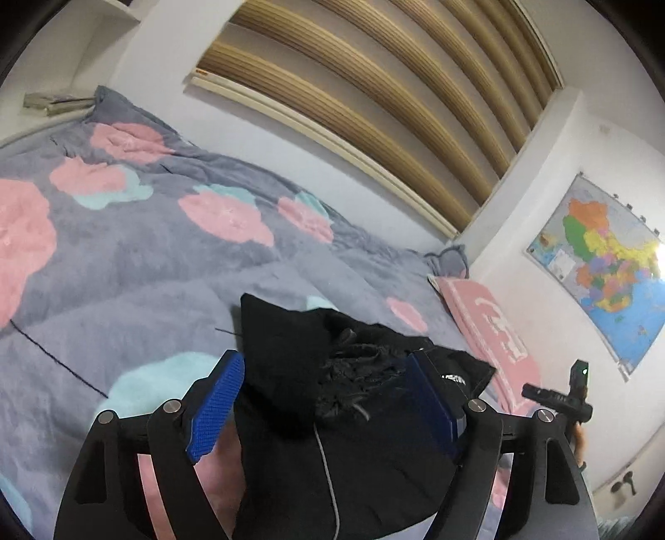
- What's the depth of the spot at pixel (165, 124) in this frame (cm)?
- Measured from the camera, the spot at pixel (165, 124) is 60.6 cm away.
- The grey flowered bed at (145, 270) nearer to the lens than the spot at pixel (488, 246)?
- yep
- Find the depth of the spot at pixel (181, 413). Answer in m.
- The depth of the spot at pixel (181, 413) is 0.066 m.
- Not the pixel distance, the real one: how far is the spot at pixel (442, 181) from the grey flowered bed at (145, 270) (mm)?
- Going straight from the spot at pixel (442, 181) to the grey flowered bed at (145, 270) covers 1152 mm.
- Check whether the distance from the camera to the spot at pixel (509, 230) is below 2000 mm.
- yep
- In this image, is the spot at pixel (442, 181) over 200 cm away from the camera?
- nope
